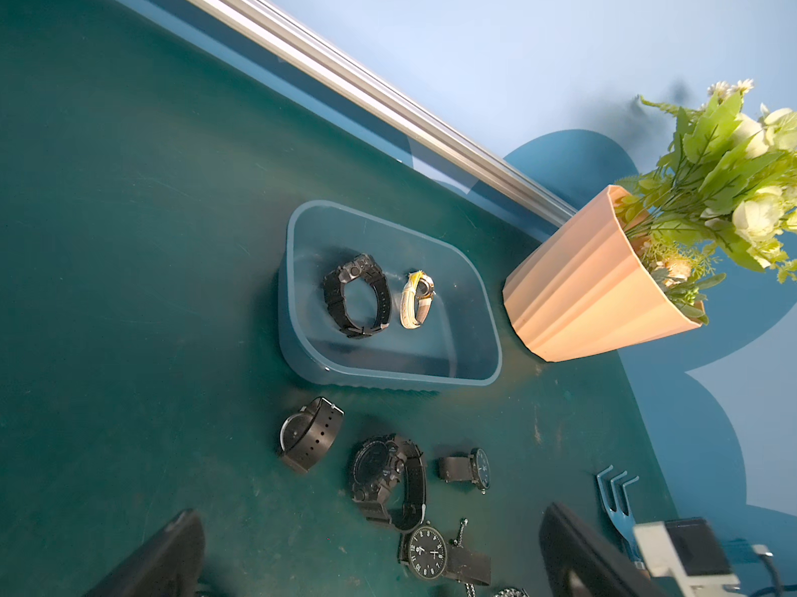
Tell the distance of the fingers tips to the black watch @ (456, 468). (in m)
0.265 m in a straight line.
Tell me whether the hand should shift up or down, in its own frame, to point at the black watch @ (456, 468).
In the gripper frame, pointing straight at the black watch @ (456, 468) requires the gripper to move down.
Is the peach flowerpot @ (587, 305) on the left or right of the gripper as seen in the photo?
Looks like right.
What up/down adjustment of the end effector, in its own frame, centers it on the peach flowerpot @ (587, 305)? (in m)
The gripper's vertical error to the peach flowerpot @ (587, 305), expressed in its own frame, is 0.097 m down.
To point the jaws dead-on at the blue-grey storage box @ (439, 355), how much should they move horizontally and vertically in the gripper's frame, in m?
Move the gripper 0.078 m to the right and 0.135 m down.
